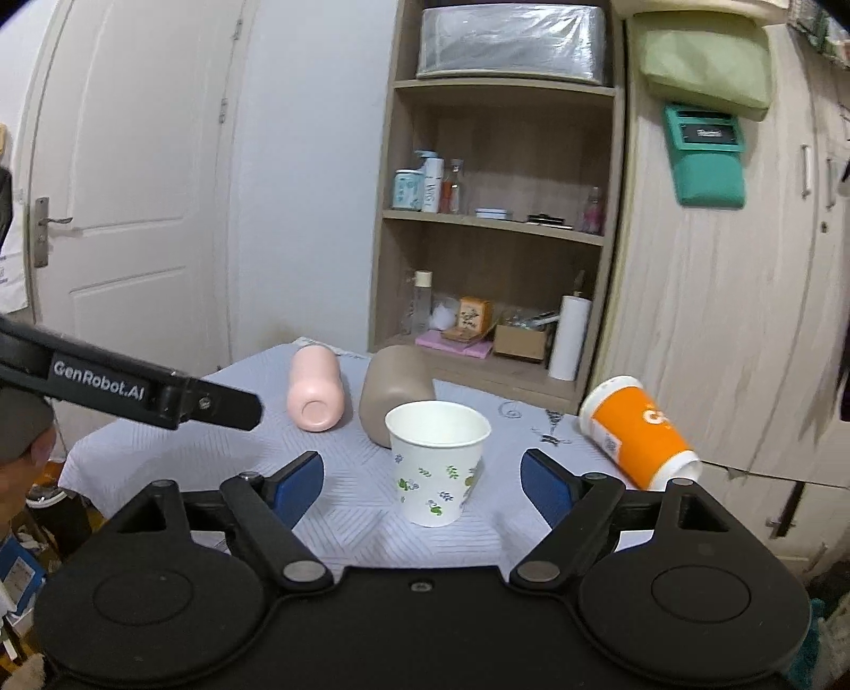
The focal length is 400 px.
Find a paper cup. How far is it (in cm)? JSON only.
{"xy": [436, 467], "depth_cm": 26.3}
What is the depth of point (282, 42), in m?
1.063
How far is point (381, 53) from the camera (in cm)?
98.8
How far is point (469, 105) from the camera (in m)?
0.802
